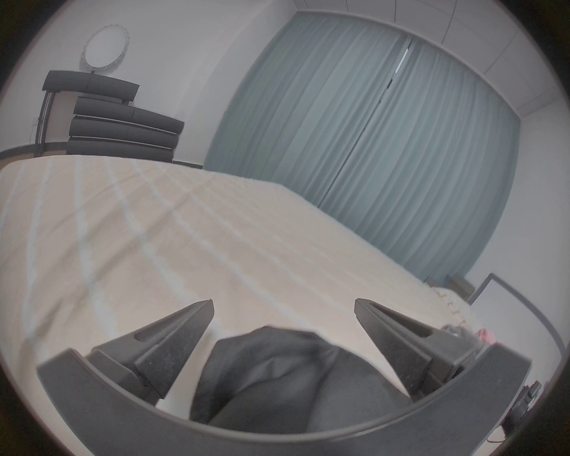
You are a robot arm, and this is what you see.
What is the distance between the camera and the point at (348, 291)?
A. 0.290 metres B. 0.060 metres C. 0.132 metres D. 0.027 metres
A
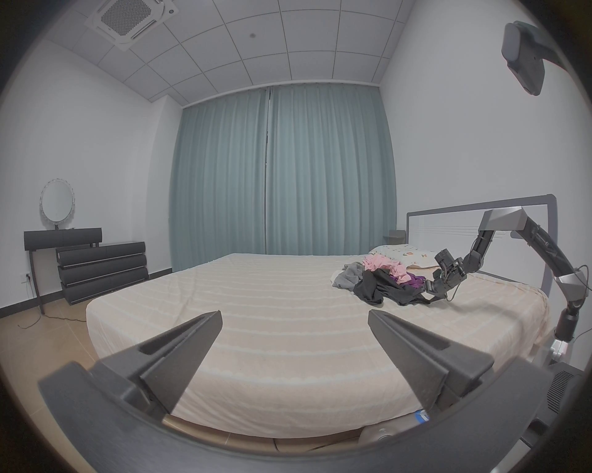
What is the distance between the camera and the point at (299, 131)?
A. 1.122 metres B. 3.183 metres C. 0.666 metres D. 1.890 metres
D
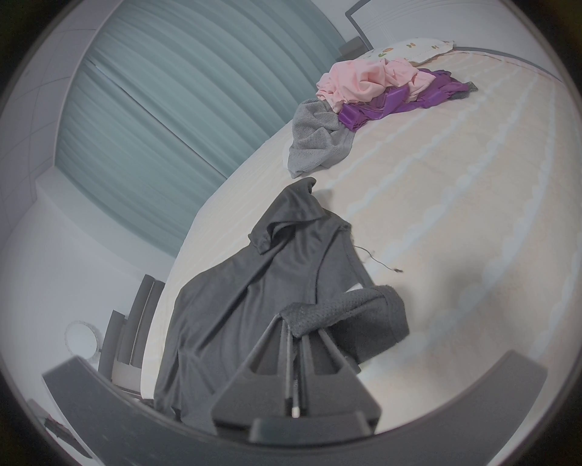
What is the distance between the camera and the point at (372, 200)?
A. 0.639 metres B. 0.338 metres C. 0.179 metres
C
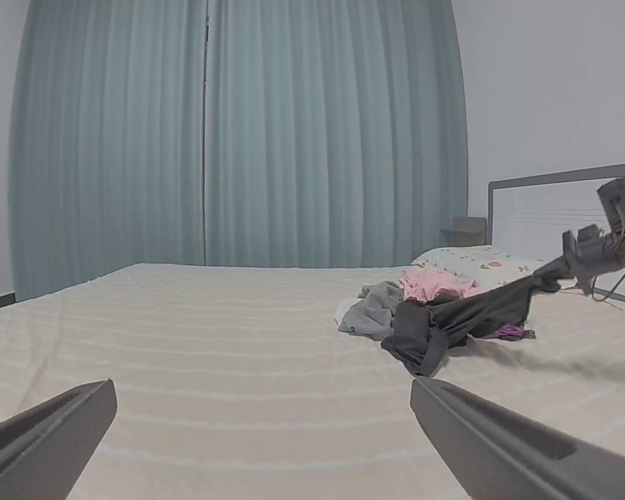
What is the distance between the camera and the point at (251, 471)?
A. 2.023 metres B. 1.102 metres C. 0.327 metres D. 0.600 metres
C
